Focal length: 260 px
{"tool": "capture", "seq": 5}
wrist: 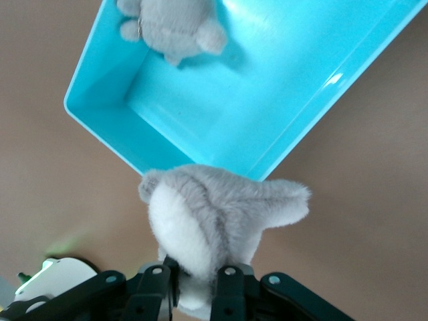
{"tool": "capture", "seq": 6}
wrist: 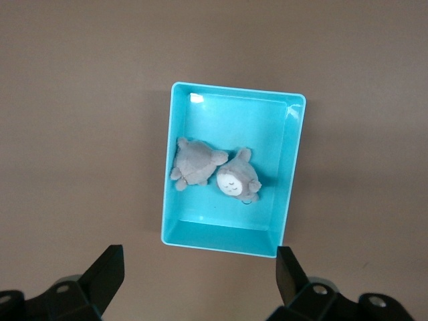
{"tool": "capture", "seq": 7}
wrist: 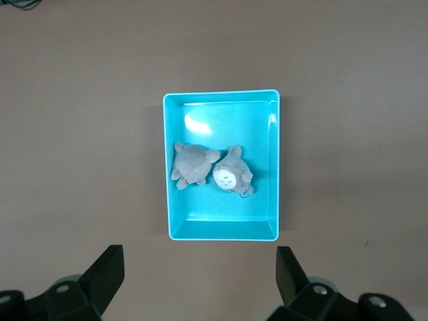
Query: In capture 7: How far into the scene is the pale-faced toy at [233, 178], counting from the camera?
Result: Around 22.7 inches.
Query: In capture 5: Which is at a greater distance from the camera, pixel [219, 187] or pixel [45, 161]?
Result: Pixel [45, 161].
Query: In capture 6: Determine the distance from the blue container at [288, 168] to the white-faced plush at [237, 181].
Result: Around 4.1 inches.
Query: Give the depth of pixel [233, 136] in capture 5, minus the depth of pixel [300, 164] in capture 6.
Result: -8.7 inches.
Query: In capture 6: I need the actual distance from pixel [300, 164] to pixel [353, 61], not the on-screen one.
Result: Around 9.5 inches.
